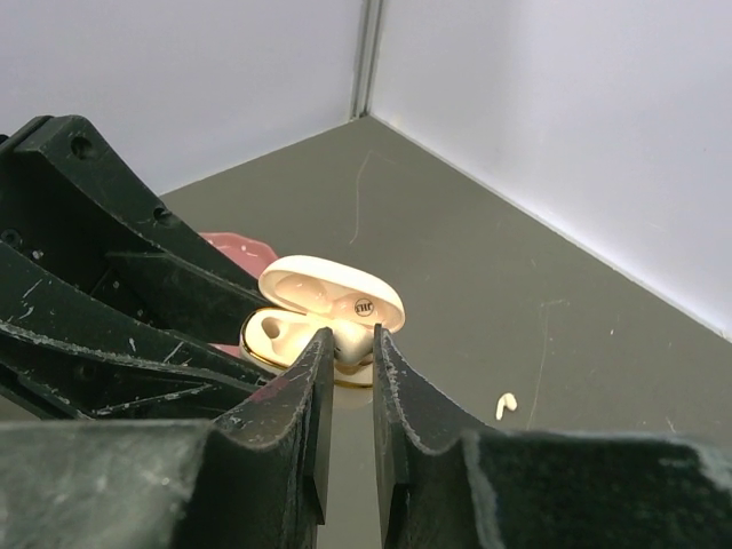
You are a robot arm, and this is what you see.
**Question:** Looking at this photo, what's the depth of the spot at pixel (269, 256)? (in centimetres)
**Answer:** About 55.0 centimetres

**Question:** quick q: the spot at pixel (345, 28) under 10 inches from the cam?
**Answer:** Nope

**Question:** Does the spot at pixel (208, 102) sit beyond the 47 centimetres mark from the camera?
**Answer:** Yep

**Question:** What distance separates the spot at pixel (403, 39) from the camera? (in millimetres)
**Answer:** About 765 millimetres

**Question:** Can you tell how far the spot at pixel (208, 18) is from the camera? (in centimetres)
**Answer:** About 58.1 centimetres

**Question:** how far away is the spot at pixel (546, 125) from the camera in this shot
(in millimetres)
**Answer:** About 660 millimetres

